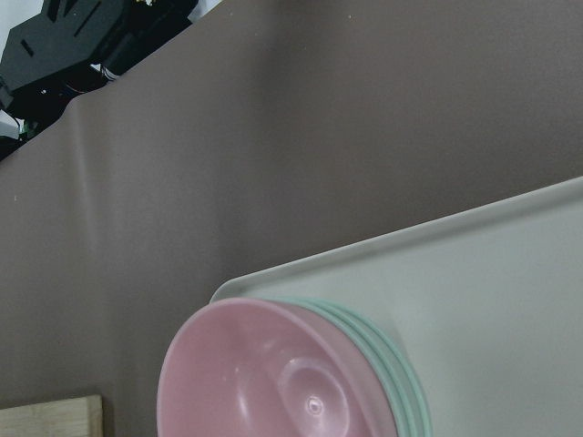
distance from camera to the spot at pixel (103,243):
45 cm
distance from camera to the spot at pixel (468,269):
26 cm
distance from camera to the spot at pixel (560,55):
25 cm
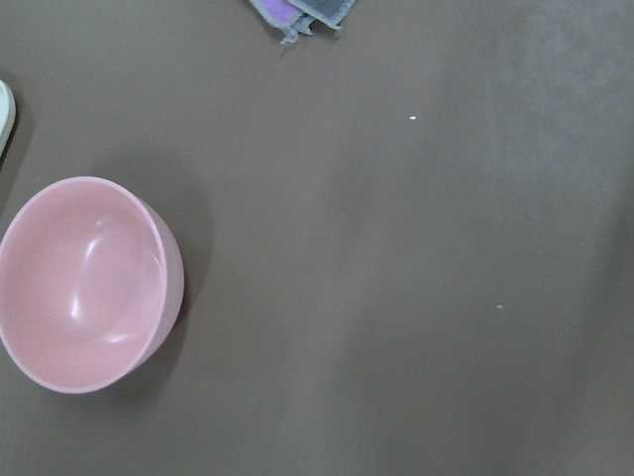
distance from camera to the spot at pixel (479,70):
28 cm
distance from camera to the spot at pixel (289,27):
32 cm
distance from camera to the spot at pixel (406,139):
29 cm
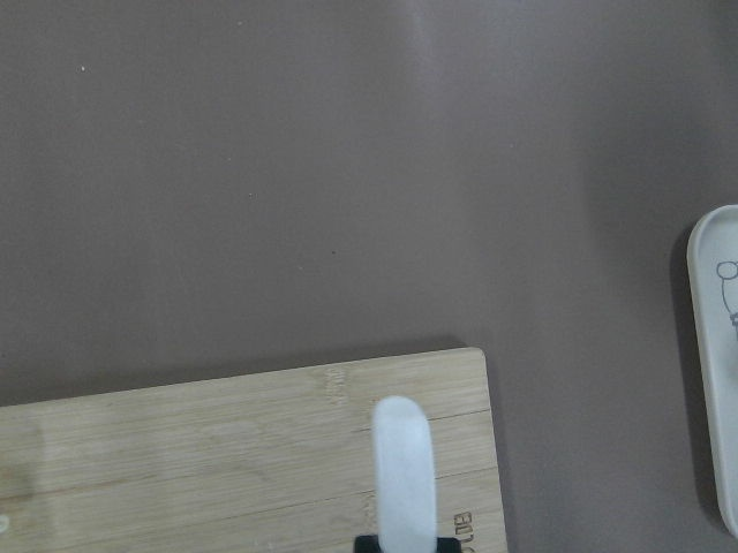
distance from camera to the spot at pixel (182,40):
28 cm
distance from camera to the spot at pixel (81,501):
24 cm
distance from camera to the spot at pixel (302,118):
29 cm
